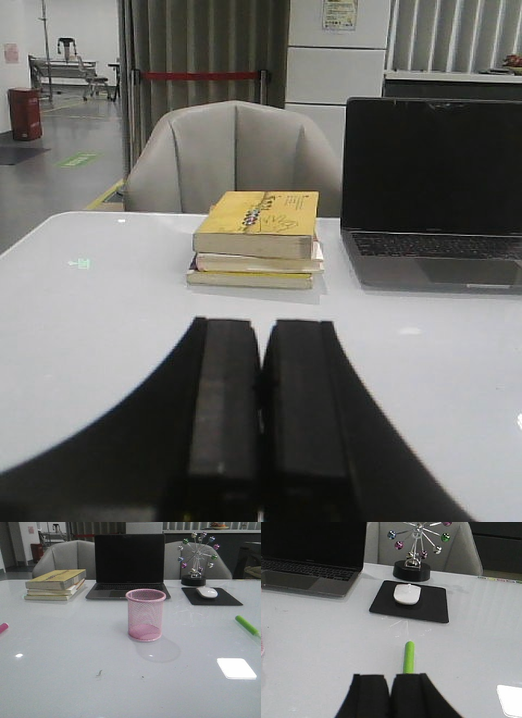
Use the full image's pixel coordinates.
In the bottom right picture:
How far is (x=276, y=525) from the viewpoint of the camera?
79.9cm

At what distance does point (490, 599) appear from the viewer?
0.727 metres

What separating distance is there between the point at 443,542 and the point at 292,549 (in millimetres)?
505

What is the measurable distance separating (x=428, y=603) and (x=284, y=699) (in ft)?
1.308

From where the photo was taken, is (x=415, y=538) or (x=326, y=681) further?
(x=415, y=538)

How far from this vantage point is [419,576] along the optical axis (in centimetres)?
78.7

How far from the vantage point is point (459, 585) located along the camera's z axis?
794mm

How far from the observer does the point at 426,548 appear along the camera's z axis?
1027 millimetres

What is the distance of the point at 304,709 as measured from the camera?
340 millimetres

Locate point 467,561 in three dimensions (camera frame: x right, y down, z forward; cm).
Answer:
(24.8, -19.0, 95.4)

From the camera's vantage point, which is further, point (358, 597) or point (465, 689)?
point (358, 597)

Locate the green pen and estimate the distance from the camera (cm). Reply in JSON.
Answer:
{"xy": [409, 656], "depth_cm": 44.2}

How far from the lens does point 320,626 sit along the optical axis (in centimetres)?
51.9

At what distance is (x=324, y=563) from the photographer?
817 mm

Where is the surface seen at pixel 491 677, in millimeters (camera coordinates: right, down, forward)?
(149, 85, 438)

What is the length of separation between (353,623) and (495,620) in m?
0.300

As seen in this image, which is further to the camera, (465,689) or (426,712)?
(465,689)

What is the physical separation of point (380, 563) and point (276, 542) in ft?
1.217
